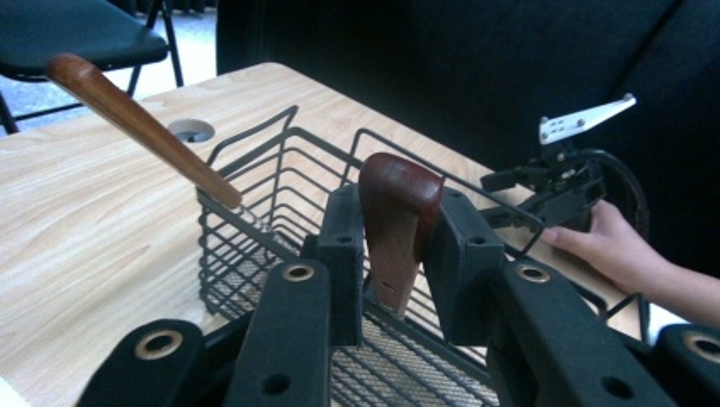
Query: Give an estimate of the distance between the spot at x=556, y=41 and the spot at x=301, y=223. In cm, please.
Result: About 103.7 centimetres
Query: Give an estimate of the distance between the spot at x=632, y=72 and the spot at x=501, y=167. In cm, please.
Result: About 43.9 centimetres
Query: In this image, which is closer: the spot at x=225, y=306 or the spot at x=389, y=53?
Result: The spot at x=225, y=306
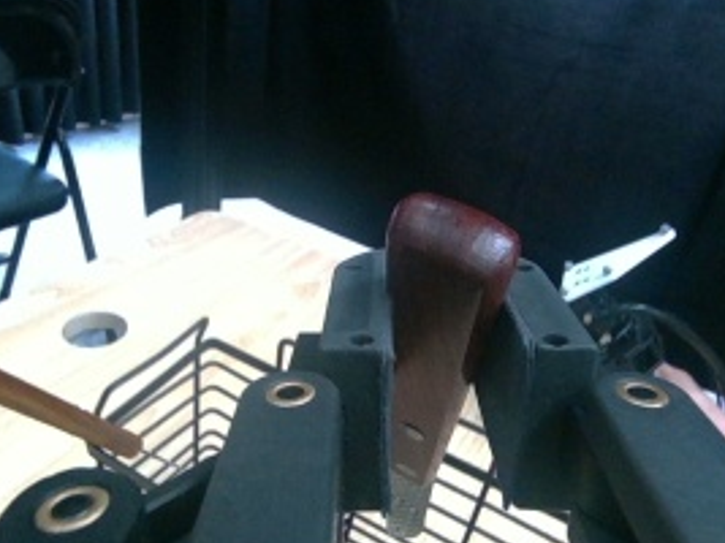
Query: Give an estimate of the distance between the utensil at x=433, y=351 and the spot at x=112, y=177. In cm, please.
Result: About 228.5 centimetres
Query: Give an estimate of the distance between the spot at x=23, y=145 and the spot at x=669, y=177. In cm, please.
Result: About 217.7 centimetres
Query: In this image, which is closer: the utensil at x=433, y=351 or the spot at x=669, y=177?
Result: The utensil at x=433, y=351
